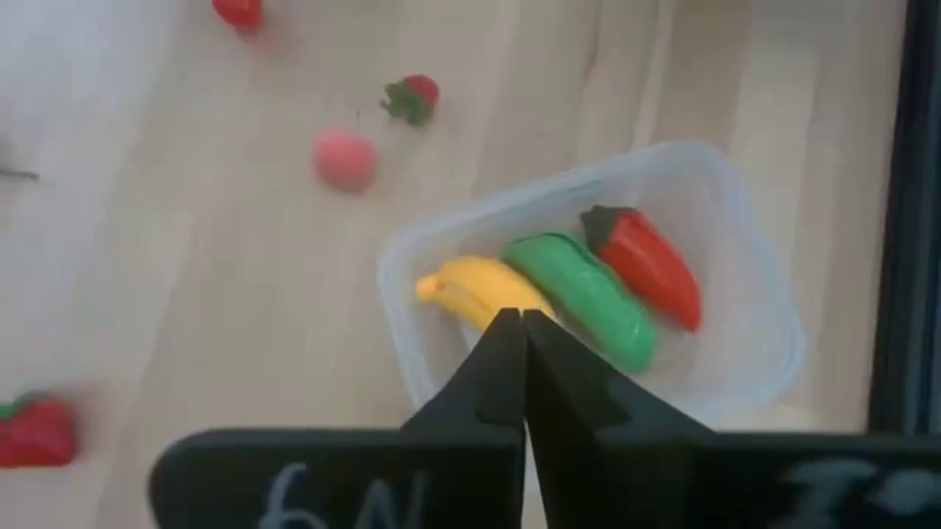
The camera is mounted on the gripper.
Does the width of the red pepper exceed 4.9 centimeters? no
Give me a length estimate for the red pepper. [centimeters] 8.1
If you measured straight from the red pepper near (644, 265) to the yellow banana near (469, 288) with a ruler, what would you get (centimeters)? 9.0
